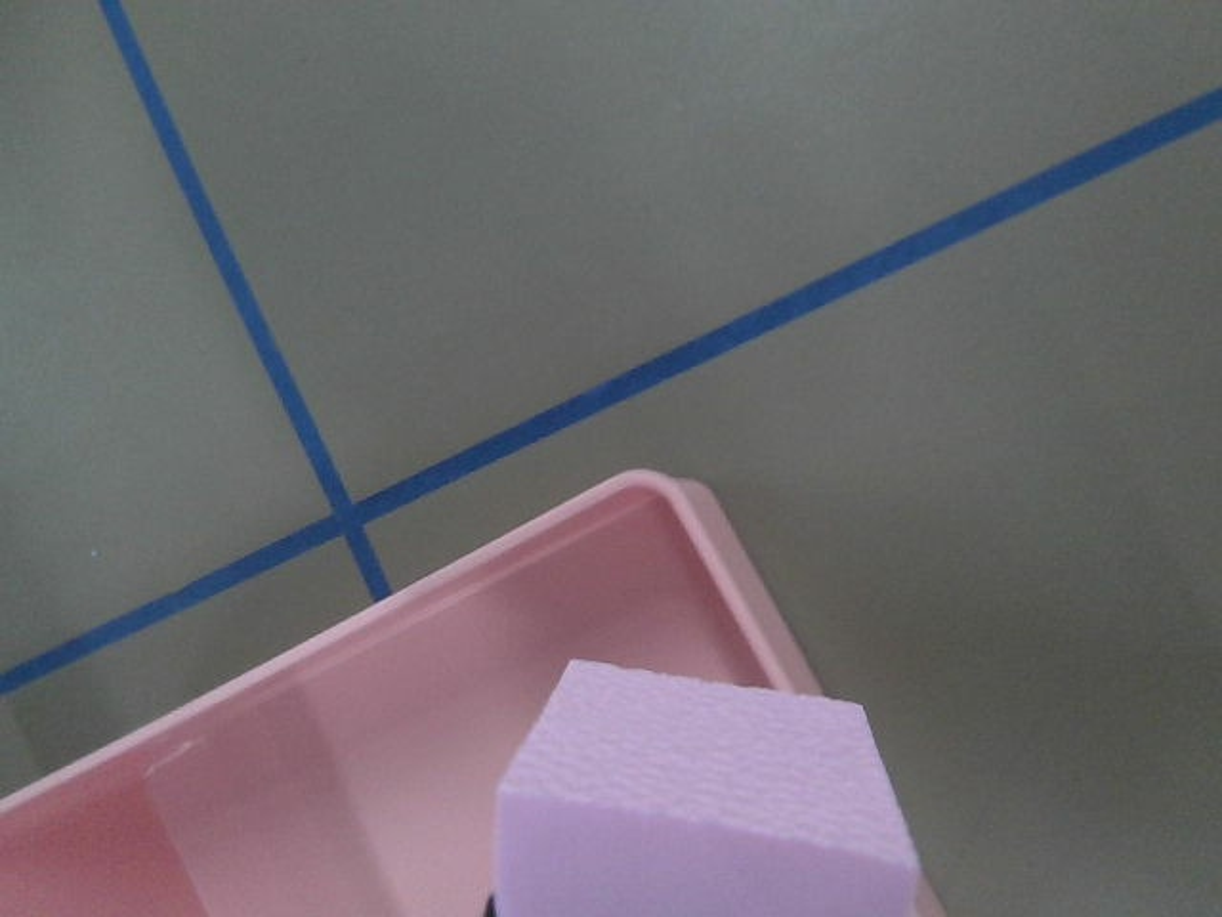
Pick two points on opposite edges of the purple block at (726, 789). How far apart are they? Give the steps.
Real span ≈ 5.3 cm
Endpoints: (501, 789), (890, 789)
Span in the image = 890 - 501 = 389 px
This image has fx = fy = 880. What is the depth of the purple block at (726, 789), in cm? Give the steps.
Distance = focal length · real span / span in the image = 880 · 5.3 / 389 = 12.0 cm
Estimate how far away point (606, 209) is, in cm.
35.1
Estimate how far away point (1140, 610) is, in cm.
31.6
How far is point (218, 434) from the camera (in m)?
0.396
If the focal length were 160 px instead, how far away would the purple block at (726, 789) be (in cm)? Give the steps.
Distance = focal length · real span / span in the image = 160 · 5.3 / 389 = 2.2 cm
